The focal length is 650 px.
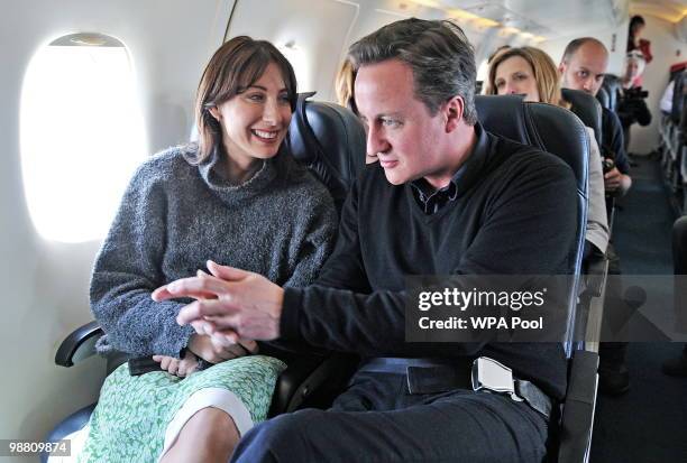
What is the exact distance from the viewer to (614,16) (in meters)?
9.37

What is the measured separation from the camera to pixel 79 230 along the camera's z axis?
2.62 metres

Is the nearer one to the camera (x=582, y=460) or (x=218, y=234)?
(x=582, y=460)

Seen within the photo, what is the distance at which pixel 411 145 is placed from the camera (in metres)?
1.59

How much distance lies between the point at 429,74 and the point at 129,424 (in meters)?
1.26

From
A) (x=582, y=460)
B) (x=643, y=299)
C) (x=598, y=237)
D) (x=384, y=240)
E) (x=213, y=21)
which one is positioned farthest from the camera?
(x=643, y=299)

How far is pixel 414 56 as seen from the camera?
1.55 m

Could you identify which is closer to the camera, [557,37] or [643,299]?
[643,299]

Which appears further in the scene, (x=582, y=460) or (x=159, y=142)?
(x=159, y=142)

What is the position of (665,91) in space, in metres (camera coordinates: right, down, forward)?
(5.01, -2.18, 10.05)

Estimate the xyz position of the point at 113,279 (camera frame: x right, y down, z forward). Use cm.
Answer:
(-74, 15, 207)

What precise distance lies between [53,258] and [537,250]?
1.75 metres

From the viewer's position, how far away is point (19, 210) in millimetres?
2184

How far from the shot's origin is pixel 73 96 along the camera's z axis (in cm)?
259

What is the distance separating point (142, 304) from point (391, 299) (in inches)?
34.4

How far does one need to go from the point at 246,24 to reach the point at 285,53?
1155mm

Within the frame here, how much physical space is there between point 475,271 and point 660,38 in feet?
34.8

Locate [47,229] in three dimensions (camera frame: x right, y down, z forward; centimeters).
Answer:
(-108, -1, 236)

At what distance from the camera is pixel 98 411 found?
6.43 feet

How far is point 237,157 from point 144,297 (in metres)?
0.56

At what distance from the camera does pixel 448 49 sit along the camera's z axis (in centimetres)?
157

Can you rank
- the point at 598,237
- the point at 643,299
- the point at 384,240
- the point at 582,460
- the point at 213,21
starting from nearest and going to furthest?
the point at 582,460, the point at 384,240, the point at 598,237, the point at 213,21, the point at 643,299

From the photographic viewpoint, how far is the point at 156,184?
83.5 inches
